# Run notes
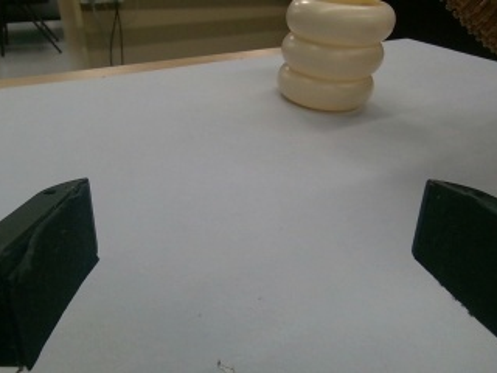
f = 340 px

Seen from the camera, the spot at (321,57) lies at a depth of 32.4 centimetres.
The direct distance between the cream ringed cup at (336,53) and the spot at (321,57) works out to 1.4 centimetres.
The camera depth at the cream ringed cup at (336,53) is 32.0 centimetres.
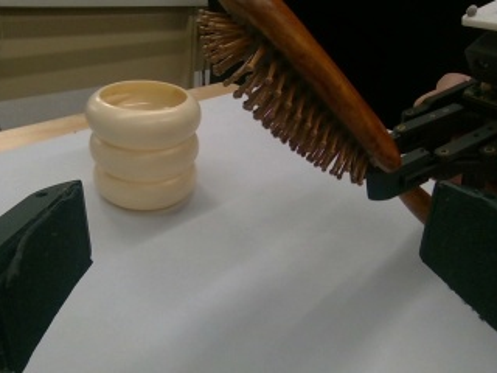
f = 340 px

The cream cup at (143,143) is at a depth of 26.9 centimetres.
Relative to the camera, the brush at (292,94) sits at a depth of 15.7 centimetres.
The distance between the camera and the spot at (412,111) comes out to 25.9 centimetres.
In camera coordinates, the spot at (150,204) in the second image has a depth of 30.4 centimetres.
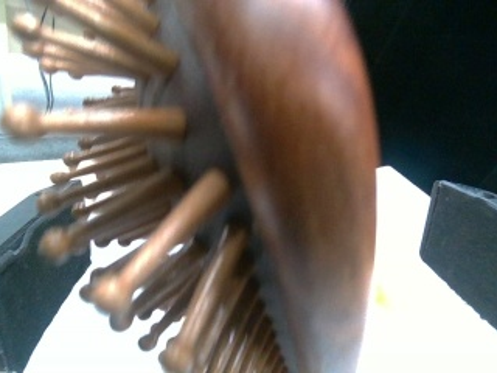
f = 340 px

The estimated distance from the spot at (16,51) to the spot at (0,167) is 114.2 centimetres.
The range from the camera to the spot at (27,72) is 118.1 centimetres.
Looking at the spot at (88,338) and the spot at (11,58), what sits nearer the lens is the spot at (88,338).
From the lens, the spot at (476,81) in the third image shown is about 90.5 centimetres away.
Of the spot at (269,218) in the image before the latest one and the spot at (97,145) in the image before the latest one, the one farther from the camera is the spot at (269,218) in the image before the latest one.
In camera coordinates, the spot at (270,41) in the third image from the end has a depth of 182.1 centimetres.
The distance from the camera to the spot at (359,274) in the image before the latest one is 28.8 centimetres.
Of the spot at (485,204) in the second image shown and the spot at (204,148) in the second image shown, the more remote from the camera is the spot at (204,148) in the second image shown.
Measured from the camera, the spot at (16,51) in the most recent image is 113.0 centimetres away.
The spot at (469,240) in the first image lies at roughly 8.3 centimetres from the camera.
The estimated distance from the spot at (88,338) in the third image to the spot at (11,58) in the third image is 133.5 centimetres.
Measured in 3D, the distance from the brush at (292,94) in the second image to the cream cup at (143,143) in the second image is 15.4 centimetres.
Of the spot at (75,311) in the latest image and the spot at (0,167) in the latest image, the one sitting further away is the spot at (0,167) in the latest image.
